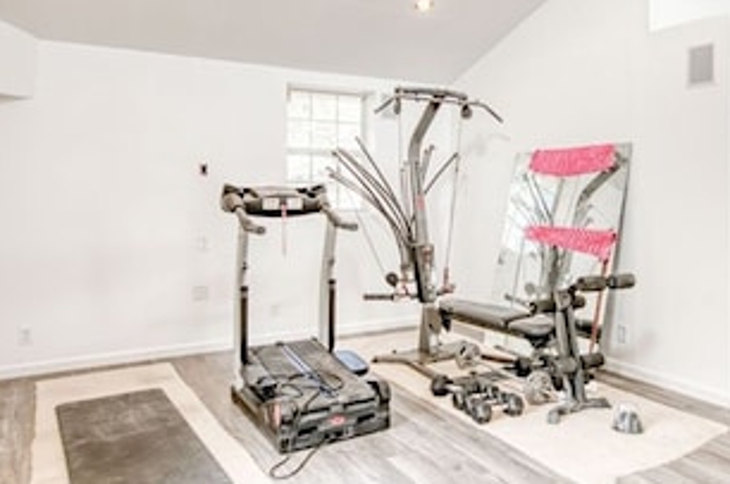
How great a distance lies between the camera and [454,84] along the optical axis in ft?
20.0

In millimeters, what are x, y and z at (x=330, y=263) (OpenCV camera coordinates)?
(-209, 142, 4199)

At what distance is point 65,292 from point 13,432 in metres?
1.48

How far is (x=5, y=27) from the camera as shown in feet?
14.7

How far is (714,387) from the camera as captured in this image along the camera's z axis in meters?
3.50

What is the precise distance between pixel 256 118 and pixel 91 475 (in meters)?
3.32

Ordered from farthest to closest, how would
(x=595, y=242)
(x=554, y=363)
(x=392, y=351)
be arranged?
(x=392, y=351)
(x=595, y=242)
(x=554, y=363)

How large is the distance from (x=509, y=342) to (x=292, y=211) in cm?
240

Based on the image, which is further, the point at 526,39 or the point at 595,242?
the point at 526,39

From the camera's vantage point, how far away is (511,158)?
5.27 meters

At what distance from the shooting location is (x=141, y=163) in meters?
5.04

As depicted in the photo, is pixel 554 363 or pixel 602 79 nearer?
pixel 554 363

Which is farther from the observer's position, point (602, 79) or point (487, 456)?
point (602, 79)

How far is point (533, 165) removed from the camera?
4.92 m

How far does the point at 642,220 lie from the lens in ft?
13.1

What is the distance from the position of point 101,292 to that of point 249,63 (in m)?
2.31

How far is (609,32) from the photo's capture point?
4.19 m

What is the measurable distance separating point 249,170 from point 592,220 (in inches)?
120

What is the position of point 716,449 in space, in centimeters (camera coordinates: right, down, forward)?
(186, 109, 285)

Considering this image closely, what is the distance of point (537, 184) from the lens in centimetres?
486

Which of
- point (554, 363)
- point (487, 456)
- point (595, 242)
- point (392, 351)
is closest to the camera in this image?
point (487, 456)

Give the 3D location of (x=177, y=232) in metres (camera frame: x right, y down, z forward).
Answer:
(-1.55, -0.10, 5.17)

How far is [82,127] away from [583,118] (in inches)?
159
